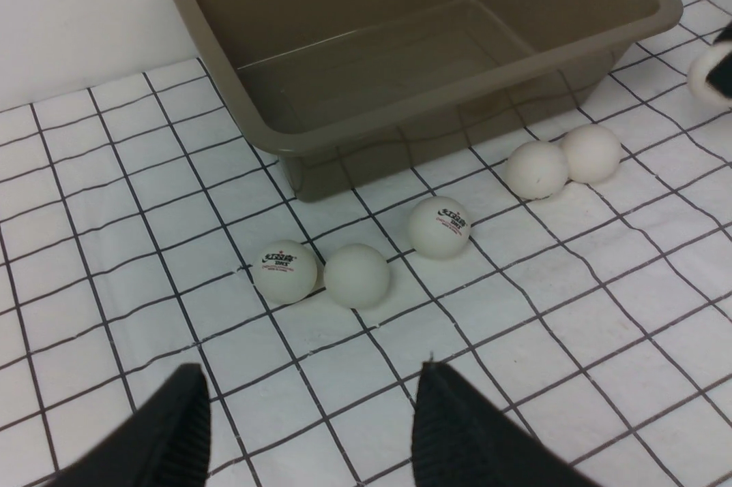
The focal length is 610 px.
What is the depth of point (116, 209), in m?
0.440
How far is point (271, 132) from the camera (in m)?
0.351
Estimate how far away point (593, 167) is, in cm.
41.3
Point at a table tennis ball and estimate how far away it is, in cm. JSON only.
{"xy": [357, 273], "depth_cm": 35.6}
